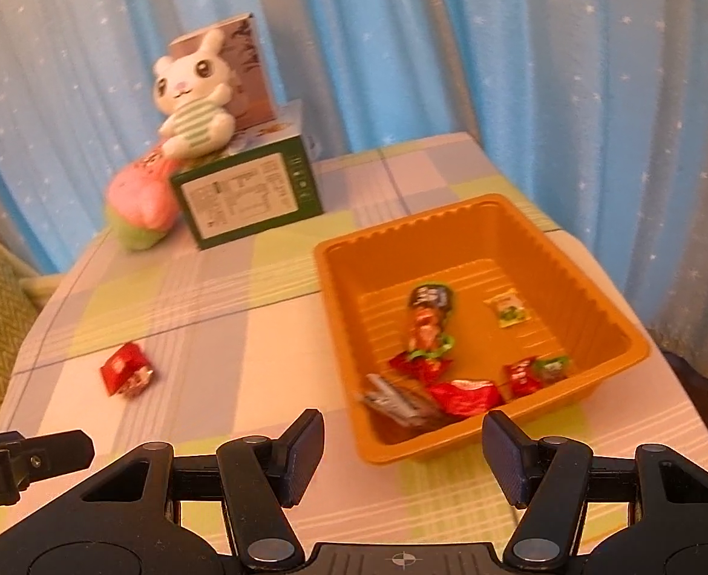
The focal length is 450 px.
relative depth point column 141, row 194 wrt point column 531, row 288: 0.257 meters.
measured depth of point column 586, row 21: 0.634 meters.
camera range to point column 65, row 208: 1.208 meters.
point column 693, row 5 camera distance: 0.551 meters.
